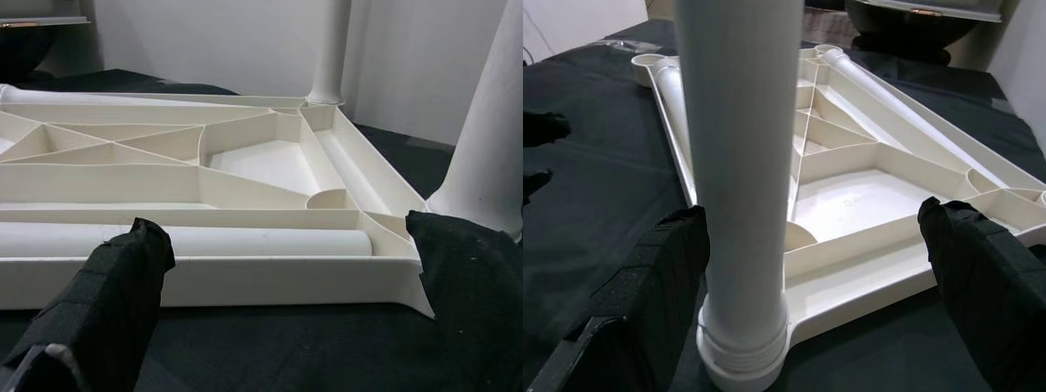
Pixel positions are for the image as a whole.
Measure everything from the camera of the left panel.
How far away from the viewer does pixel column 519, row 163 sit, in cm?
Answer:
Approximately 18 cm.
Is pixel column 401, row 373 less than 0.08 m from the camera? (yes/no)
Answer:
No
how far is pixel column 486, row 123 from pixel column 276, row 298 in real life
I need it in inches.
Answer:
I'd say 6 in.
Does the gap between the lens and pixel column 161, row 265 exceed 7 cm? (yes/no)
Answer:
Yes
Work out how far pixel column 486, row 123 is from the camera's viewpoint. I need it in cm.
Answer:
Depth: 17 cm.
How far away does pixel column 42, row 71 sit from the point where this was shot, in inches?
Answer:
Looks like 35 in.
